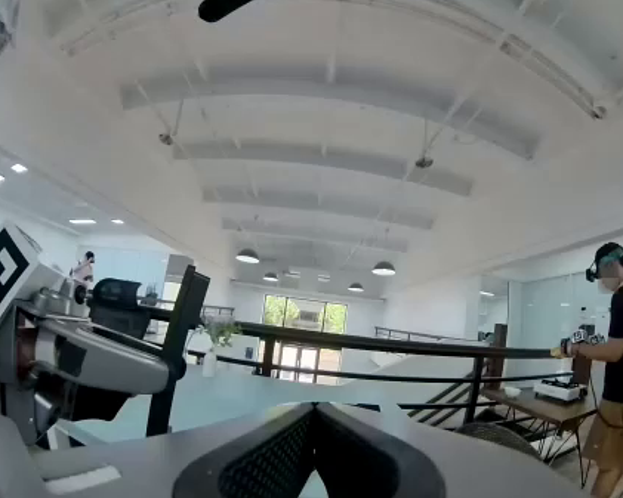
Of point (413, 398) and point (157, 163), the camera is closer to point (413, 398).
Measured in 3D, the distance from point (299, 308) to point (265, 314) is 1.0 meters.
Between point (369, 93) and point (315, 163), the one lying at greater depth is point (315, 163).
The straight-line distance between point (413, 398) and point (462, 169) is 3.6 meters.
